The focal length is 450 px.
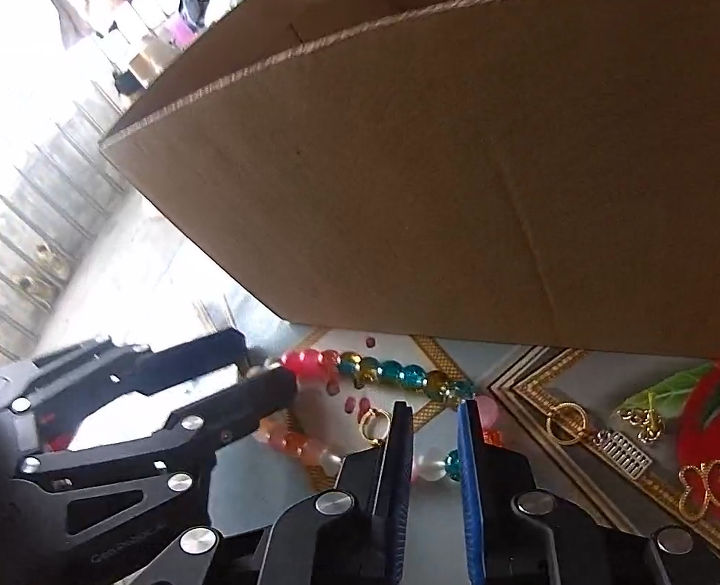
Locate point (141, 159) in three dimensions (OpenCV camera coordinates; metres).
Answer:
(-0.064, -0.038, 0.114)

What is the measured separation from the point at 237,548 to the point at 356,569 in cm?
2.4

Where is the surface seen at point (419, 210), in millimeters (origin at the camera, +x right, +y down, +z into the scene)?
(12, -17, 92)

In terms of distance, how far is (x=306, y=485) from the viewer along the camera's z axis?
15.0cm

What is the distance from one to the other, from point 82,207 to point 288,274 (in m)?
2.44

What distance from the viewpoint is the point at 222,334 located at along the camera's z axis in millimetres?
195

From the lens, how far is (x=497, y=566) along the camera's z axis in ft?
0.21

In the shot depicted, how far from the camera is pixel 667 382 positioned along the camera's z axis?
10.6 cm

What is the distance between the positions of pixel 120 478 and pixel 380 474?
83 mm

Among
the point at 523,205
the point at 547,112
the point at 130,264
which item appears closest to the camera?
the point at 547,112

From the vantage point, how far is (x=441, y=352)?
0.500ft

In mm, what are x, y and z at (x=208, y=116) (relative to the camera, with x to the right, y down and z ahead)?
(-33, -37, 86)

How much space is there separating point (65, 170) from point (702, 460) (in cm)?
256.4

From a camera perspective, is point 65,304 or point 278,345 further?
point 65,304

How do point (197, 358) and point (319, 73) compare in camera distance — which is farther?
point (197, 358)

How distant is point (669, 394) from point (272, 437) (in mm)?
137

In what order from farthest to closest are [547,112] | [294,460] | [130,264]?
[130,264]
[294,460]
[547,112]

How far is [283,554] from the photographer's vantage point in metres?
0.06

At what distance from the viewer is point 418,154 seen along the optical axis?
7.7 centimetres

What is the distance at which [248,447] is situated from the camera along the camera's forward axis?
173mm

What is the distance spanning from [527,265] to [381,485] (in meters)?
0.06

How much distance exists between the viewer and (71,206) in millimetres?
1987

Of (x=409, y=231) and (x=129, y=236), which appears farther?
(x=129, y=236)
